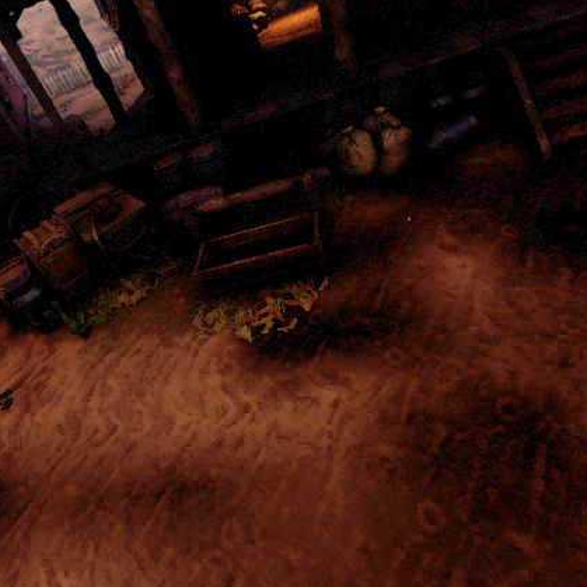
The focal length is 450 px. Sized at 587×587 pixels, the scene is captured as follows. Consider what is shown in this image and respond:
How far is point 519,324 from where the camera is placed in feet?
12.8

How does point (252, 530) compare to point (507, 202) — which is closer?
point (252, 530)

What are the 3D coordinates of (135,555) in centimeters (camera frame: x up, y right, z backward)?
(-199, -121, -329)

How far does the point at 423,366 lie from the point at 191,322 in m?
2.72

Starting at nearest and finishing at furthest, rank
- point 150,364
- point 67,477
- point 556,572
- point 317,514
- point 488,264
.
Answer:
point 556,572, point 317,514, point 67,477, point 488,264, point 150,364

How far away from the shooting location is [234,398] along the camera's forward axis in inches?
165

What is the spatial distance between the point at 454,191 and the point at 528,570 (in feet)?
13.9

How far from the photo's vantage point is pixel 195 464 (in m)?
3.76

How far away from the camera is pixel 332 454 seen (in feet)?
11.4

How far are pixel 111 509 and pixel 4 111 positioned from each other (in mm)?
10965

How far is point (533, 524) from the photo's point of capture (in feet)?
9.11

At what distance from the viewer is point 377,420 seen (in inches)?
142

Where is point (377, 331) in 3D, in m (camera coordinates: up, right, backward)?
(-0.36, 0.78, -4.32)

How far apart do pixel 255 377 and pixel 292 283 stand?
132cm

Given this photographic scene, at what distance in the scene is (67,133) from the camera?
7271mm

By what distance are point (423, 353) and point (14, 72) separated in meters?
32.0

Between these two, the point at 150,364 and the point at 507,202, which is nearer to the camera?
the point at 150,364

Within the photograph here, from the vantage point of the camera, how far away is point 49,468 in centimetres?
417

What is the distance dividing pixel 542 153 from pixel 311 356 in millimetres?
3723

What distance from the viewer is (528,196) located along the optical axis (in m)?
5.20

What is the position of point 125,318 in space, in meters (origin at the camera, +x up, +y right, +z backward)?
(-0.33, -2.21, -5.70)

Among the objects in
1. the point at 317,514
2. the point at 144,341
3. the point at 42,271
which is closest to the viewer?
the point at 317,514

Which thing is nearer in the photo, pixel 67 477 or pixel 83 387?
pixel 67 477
